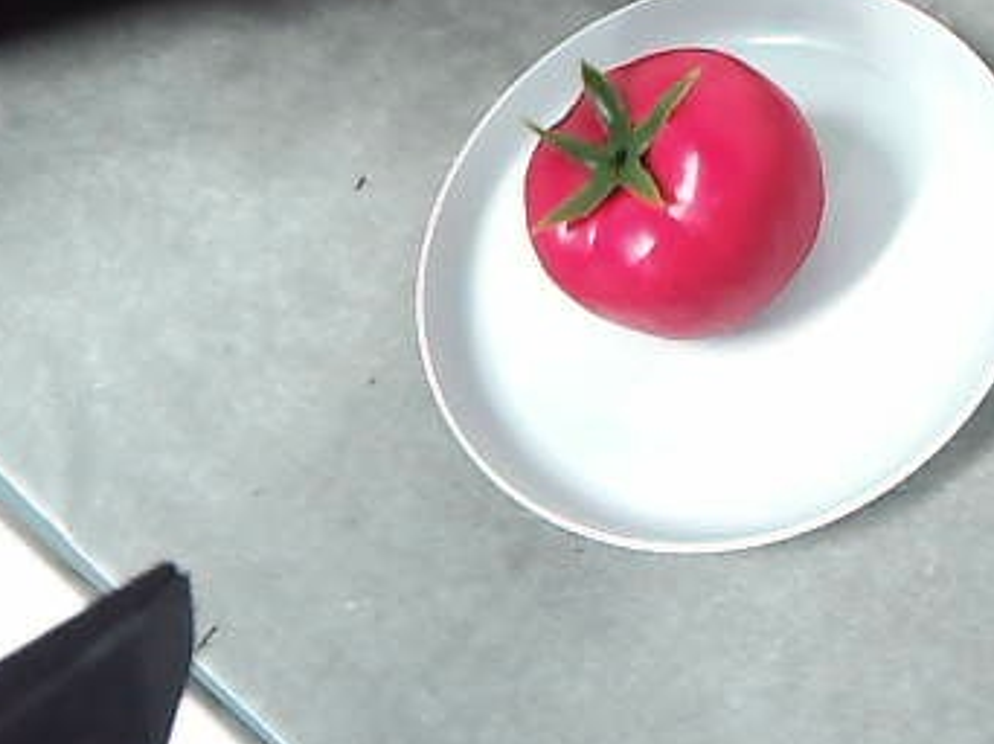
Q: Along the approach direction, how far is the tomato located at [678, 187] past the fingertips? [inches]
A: 8 in
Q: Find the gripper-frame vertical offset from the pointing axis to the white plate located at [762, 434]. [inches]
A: down by 4 in
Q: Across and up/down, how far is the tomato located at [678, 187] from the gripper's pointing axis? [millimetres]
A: right by 18 mm / down by 25 mm
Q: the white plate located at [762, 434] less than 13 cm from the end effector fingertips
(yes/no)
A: no
